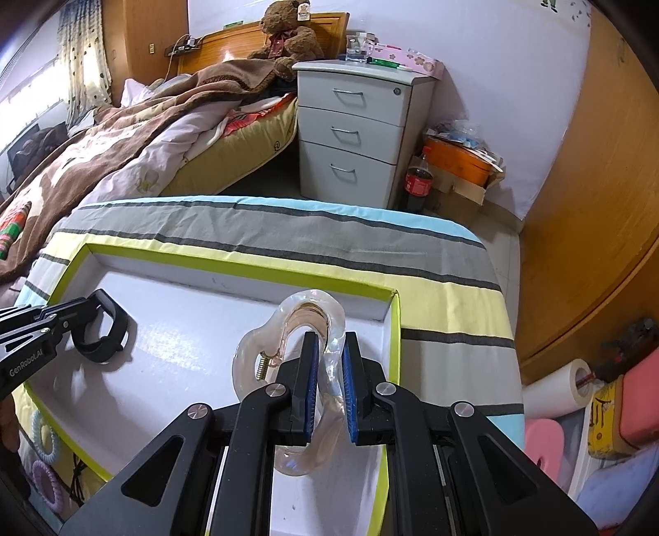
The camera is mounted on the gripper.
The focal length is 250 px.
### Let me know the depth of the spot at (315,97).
The camera sees the spot at (315,97) at a depth of 68.1 cm.

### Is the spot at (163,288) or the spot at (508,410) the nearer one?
In this photo, of the spot at (163,288) and the spot at (508,410), the one closer to the camera is the spot at (508,410).

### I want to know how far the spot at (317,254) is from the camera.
The distance between the lens and the spot at (317,254) is 19.4 cm.

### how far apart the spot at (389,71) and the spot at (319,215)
The segment joining the spot at (389,71) and the spot at (319,215) has a length of 68.6 cm.

